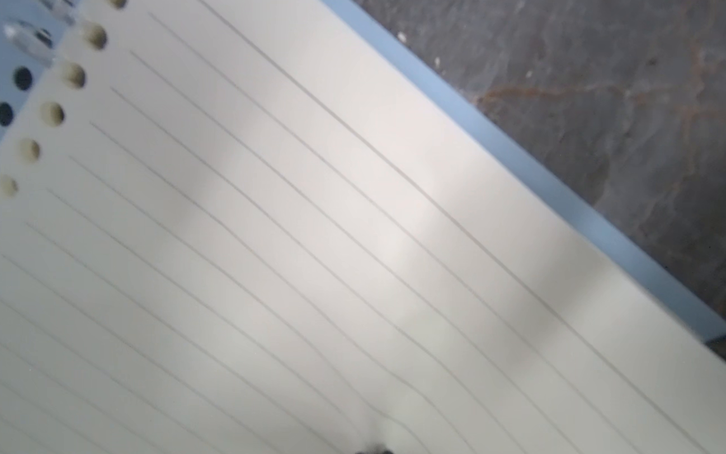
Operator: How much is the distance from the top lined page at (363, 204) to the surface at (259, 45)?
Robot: Just about 40 millimetres.
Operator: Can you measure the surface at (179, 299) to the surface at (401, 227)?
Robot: Just about 56 millimetres.
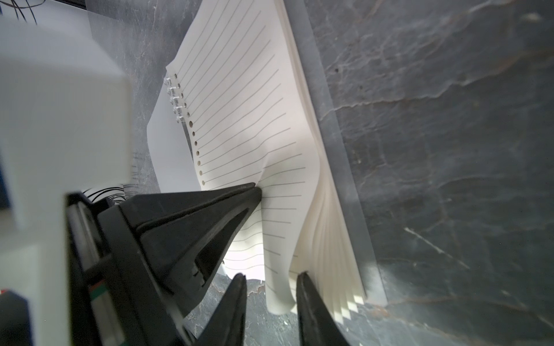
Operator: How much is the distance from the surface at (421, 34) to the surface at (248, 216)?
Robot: Just about 130 millimetres.
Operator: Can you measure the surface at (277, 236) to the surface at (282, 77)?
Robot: Just about 96 millimetres.
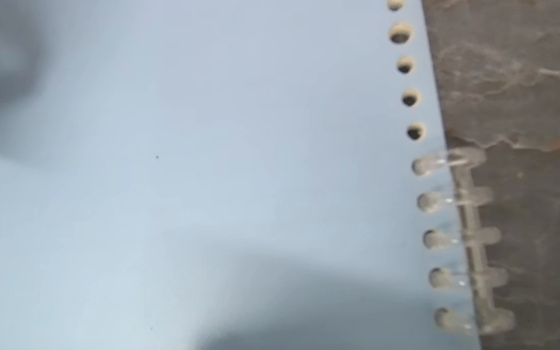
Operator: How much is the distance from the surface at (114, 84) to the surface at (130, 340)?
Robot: Just about 83 millimetres.
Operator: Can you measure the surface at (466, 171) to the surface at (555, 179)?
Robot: Just about 22 millimetres.
